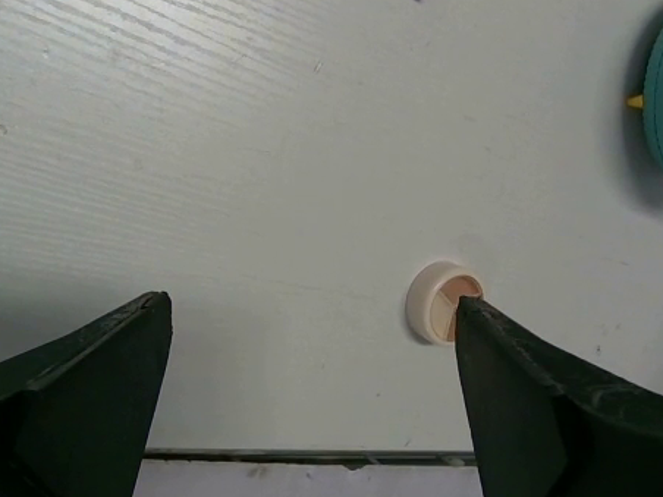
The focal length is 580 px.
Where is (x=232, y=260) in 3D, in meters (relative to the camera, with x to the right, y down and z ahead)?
(-0.048, 0.006, 0.282)

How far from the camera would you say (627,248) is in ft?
1.45

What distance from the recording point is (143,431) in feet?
0.43

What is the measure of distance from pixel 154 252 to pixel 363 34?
0.15 meters

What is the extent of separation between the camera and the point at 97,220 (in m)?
0.25

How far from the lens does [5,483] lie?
0.251 feet

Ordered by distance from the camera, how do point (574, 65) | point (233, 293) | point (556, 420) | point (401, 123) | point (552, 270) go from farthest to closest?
point (552, 270) > point (574, 65) > point (401, 123) > point (233, 293) > point (556, 420)

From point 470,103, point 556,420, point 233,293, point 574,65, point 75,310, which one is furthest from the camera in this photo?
point 574,65

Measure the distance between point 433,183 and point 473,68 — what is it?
0.07m

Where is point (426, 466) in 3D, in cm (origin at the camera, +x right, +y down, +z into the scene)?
(6.2, 14.2, 37.5)

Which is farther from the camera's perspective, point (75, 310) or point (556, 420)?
point (75, 310)

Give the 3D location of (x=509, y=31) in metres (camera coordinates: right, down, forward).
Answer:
(0.106, -0.129, 0.338)

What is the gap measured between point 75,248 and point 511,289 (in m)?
0.27

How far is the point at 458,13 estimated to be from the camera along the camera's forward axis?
0.32 m

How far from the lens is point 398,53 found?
304 millimetres

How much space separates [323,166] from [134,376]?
190 mm

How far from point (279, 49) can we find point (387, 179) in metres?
0.09

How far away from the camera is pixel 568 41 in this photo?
1.197 ft

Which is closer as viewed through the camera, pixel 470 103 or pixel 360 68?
pixel 360 68

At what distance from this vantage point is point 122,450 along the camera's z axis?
0.12m

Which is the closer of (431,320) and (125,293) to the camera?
(125,293)

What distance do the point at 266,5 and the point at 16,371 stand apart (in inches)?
8.58

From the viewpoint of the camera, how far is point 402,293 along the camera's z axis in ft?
1.12
